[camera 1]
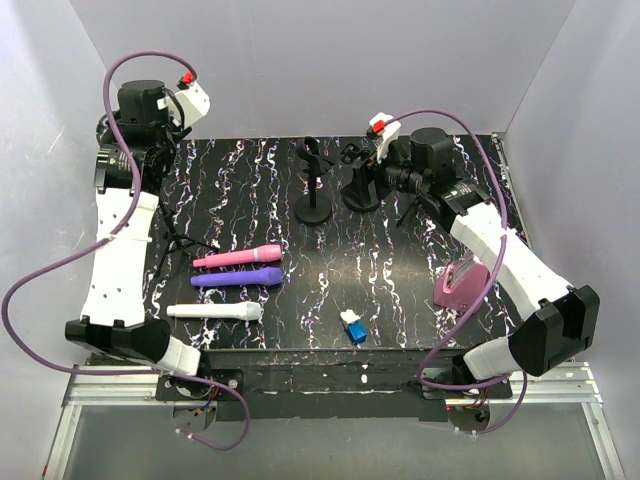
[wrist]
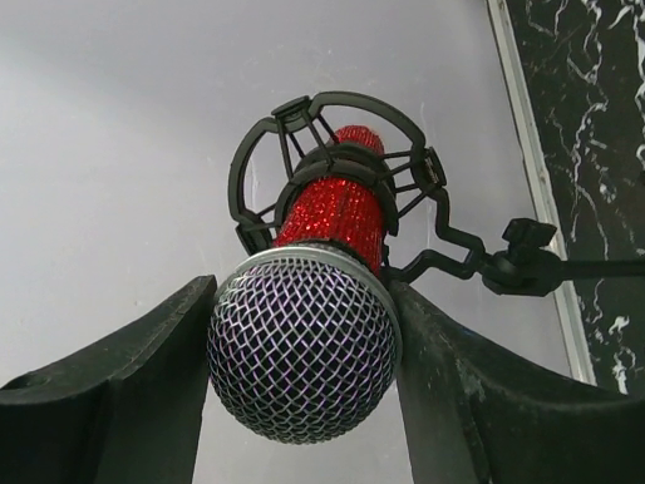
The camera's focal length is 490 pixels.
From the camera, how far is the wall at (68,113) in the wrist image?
34.4 cm

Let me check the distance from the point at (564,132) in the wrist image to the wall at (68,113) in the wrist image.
47.0 cm

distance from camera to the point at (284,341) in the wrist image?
11.1 cm

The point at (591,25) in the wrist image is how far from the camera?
48.3 cm

